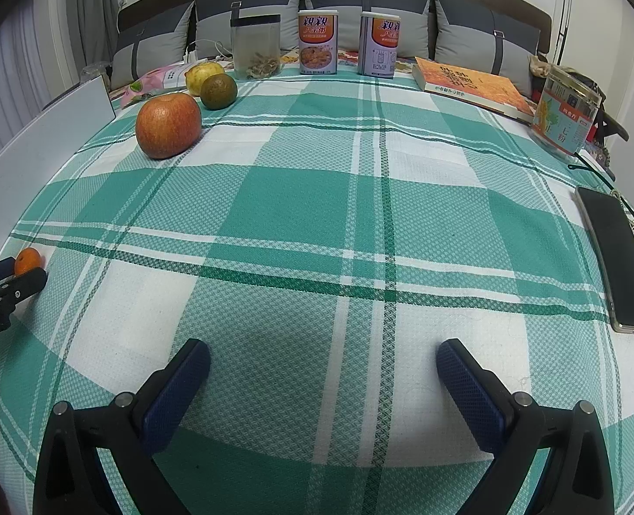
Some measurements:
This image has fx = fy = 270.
The surface at [408, 124] appears at a camera distance of 24.7 cm.
Straight-line distance, the surface at [429, 367] to the surface at [200, 449]: 10.5 cm.
In this image, the depth of the surface at [441, 217] is roughly 16.1 cm.
Of the surface at [200, 449] and the surface at [244, 95], the one in front from the camera's view is the surface at [200, 449].
Looking through the camera, the surface at [224, 160] is about 20.4 cm away.
The surface at [244, 95] lies at a distance from the surface at [224, 160] of about 18.2 cm.
In this photo, of the surface at [245, 85] and the surface at [429, 367], the more distant one is the surface at [245, 85].
The surface at [441, 217] lies at a distance from the surface at [408, 124] of about 14.5 cm.
